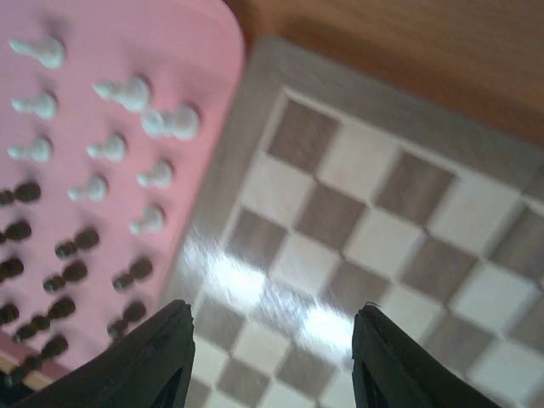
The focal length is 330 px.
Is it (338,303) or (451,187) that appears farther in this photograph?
(338,303)

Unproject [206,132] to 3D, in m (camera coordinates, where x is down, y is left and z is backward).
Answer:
(-0.042, 0.039, -0.198)

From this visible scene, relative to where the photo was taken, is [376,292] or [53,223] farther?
[53,223]

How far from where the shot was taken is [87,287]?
0.25 m

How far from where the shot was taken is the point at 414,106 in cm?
15.0

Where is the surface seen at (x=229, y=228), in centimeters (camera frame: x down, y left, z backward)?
(1.4, 2.4, -18.6)

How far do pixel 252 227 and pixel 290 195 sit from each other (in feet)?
0.09

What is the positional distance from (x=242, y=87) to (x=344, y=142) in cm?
5.8

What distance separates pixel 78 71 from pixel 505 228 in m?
0.26

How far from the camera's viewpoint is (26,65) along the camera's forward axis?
21.6 cm

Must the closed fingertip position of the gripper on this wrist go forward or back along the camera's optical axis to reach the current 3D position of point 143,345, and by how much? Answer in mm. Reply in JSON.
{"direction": "back", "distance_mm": 32}

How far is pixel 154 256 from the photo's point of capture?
8.94 inches

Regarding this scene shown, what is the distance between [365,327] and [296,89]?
11.8 centimetres

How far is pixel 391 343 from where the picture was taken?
0.07 m

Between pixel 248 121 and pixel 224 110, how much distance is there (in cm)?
2.9

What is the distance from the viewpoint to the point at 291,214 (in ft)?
0.58

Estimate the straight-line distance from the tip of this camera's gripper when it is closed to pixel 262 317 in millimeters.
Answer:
104

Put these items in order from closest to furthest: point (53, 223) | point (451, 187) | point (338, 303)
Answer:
point (451, 187) → point (338, 303) → point (53, 223)

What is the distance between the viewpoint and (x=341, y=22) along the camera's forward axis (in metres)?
0.17

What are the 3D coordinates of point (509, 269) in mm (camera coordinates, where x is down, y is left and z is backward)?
(31, -112, -156)

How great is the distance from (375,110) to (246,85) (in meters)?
0.06

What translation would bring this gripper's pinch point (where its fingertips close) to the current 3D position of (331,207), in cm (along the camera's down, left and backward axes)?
(-3.2, -2.9, -7.4)

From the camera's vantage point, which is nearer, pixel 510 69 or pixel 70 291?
pixel 510 69

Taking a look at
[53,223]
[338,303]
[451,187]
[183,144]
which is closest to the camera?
[451,187]

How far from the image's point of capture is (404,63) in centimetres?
16.9

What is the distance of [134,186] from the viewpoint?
0.22 metres

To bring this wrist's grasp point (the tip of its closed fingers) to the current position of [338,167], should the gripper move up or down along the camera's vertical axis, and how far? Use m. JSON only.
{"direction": "up", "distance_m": 0.051}
